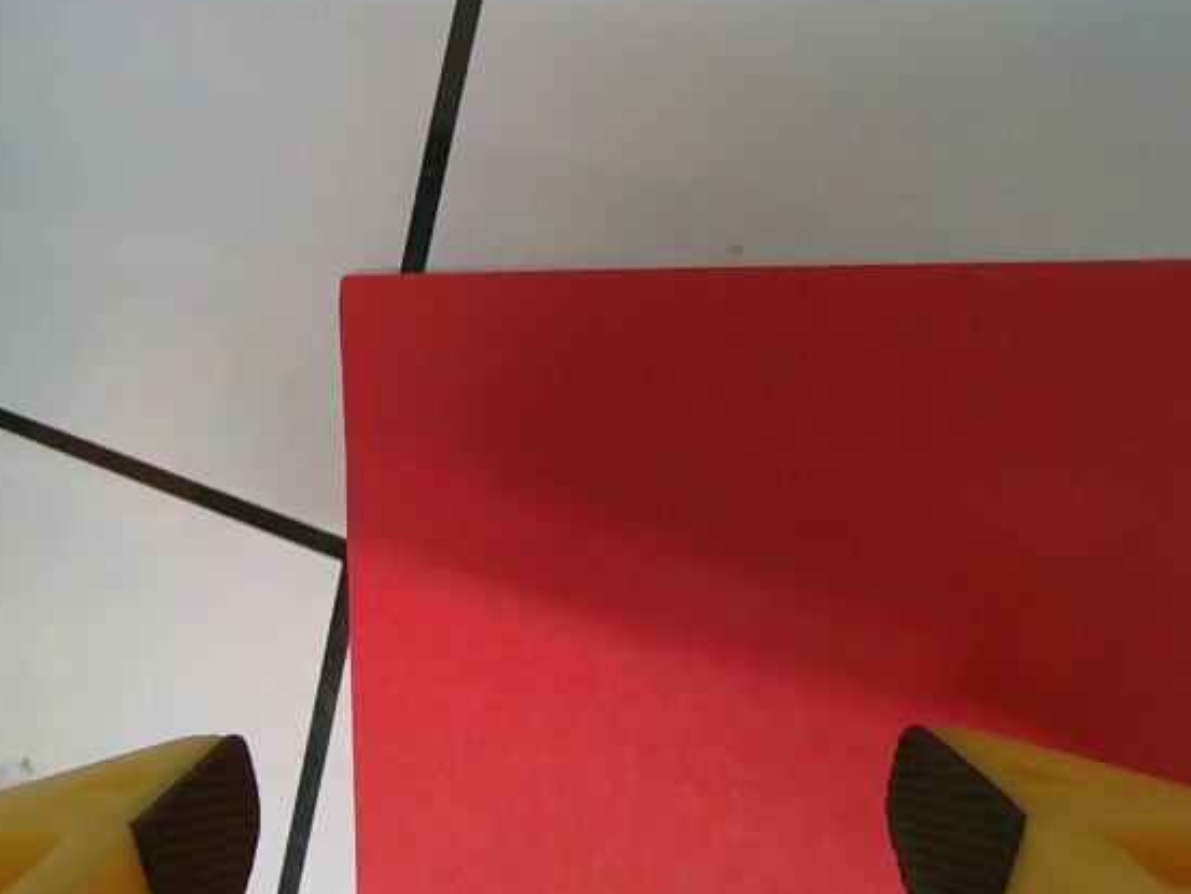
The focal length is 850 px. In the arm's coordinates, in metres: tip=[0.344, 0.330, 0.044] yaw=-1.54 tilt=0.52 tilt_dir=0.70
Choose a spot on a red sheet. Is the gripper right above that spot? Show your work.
Red sheet: at (698, 528)
Going straight down, the gripper lands at: (639, 691)
Gap right in the image ≈ 0.009 m
Gap up in the image ≈ 0.024 m
Image right, in the arm's axes = (cos(yaw), sin(yaw)) = (cos(-1.54), sin(-1.54)) = (0.031, -1.000)
Image up, in the arm's axes = (-sin(yaw), cos(yaw)) = (1.000, 0.031)
Move = gap right · image right + gap up · image up = 0.009 · (0.031, -1.000) + 0.024 · (1.000, 0.031) = (0.024, -0.008) m
Goal = tip + move = (0.344, 0.330) + (0.024, -0.008) = (0.368, 0.322) m
Distance to move = √(0.024² + (-0.008)²) = 0.025 m
Lined up (within 0.02 m)? 0.025 ≥ 0.02, so no
